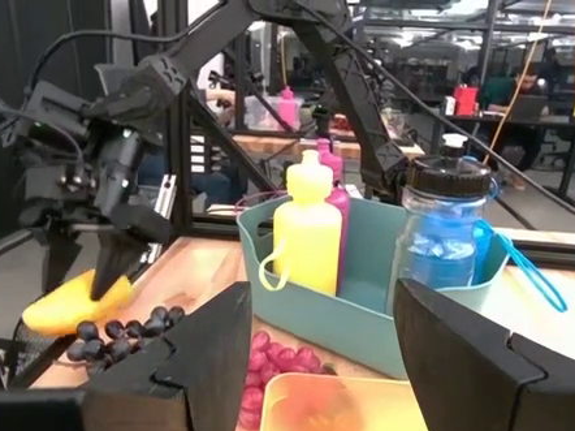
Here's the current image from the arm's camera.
Which direction, right or left, should a viewer glance to move from the blue bottle seen at (448, 181) over to the yellow bottle seen at (303, 255) in this picture?
left
Scanning the photo from left to right, which object comes up first: the yellow bottle seen at (303, 255) or the blue bottle seen at (448, 181)?
the yellow bottle
